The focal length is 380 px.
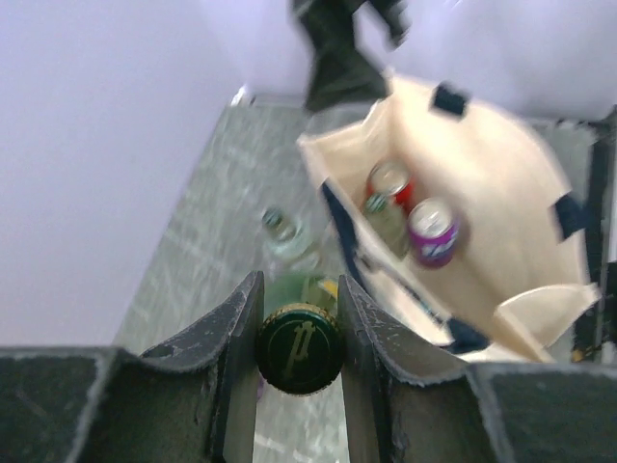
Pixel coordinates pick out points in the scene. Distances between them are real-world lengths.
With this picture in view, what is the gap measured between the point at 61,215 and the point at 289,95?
52.5 cm

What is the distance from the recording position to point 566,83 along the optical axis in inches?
23.35

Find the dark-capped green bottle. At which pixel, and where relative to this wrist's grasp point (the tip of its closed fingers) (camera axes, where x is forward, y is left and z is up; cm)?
(300, 347), offset (-3.6, 0.3, -1.5)

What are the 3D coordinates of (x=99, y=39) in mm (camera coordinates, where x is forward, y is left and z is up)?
(557, 310, 291)

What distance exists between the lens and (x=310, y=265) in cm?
59.0

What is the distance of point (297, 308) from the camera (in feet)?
0.39

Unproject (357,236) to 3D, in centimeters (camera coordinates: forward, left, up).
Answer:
(40.7, -5.3, -0.3)

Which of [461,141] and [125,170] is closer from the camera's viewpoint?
[461,141]

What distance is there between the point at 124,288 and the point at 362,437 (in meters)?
0.71

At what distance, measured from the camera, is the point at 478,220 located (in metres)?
0.51

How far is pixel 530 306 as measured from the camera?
1.053 feet

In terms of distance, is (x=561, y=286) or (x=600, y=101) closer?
(x=561, y=286)

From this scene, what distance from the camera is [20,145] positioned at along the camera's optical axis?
488 millimetres

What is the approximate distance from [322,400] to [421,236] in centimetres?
27.7

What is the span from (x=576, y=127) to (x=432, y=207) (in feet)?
1.12

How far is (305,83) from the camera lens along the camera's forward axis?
2.634 feet

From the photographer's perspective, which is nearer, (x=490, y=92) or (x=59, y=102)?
(x=59, y=102)

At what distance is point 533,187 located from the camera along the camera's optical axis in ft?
1.24
